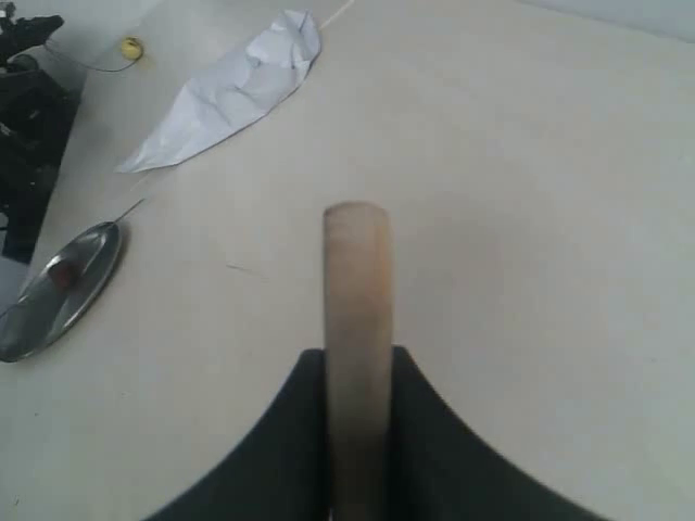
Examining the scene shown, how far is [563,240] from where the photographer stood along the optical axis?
311 mm

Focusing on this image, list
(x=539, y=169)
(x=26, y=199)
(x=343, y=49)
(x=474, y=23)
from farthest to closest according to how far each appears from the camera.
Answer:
(x=26, y=199), (x=343, y=49), (x=474, y=23), (x=539, y=169)

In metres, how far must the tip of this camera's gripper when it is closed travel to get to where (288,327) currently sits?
0.28

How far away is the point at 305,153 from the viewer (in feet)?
1.83

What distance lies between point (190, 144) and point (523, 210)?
50.0 centimetres

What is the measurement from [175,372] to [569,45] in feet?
1.35

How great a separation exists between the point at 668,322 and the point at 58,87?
1.73 metres

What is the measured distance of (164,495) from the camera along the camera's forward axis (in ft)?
1.19

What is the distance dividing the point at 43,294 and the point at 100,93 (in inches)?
36.19

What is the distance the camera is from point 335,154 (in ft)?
1.72

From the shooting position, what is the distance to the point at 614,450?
227mm

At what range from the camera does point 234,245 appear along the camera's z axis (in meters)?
0.52

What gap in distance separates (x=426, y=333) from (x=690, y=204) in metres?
0.16

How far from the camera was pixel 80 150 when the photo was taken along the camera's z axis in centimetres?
115.3

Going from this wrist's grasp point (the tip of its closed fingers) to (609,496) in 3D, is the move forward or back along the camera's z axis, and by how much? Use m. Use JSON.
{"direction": "forward", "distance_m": 0.098}

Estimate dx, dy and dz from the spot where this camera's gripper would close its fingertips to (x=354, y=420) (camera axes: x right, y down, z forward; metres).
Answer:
(0.000, -0.005, -0.034)

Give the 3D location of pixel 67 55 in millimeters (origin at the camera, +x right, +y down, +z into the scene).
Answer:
(-947, -632, 1845)

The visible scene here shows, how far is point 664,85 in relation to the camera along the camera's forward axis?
34.4cm

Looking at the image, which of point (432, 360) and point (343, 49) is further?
point (343, 49)

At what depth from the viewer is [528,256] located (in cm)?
31.7

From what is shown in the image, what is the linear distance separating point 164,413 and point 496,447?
0.882 feet

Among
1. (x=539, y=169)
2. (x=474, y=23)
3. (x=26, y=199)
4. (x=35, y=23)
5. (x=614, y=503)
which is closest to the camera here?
(x=614, y=503)

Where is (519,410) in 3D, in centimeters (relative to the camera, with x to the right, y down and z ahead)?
(8.4, 8.2, 26.1)

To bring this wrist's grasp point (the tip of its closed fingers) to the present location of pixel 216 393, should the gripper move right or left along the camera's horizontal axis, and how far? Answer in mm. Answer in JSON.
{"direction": "left", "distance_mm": 97}

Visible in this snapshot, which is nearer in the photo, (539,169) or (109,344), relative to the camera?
(539,169)

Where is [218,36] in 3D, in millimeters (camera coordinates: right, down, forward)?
(-259, -419, 1103)

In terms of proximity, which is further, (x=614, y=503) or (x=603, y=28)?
(x=603, y=28)
